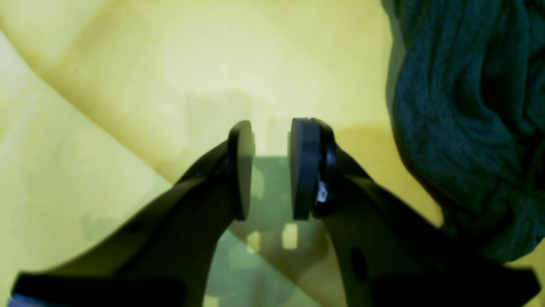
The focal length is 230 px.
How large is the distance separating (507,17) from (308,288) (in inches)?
7.98

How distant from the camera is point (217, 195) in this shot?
0.084 m

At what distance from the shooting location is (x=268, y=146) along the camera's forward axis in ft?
0.447

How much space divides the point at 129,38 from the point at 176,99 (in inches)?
1.88

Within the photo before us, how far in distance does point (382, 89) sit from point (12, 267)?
23.4cm

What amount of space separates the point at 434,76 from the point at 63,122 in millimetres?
219

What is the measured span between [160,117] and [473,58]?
18.9 centimetres

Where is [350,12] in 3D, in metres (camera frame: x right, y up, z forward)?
(0.047, 0.091, 0.146)

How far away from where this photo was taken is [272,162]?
0.135 metres

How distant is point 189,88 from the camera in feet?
0.451

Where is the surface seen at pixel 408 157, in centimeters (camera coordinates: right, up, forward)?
(7.6, -0.1, 13.4)

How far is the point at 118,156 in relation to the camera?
0.132m

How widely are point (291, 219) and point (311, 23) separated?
0.392 feet

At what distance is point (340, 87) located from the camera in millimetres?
139

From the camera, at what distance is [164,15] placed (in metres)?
0.139

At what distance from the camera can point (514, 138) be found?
0.439 feet

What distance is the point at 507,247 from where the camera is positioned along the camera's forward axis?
12.5 centimetres

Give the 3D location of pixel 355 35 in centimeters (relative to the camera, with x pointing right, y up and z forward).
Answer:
(4.9, 7.4, 14.3)
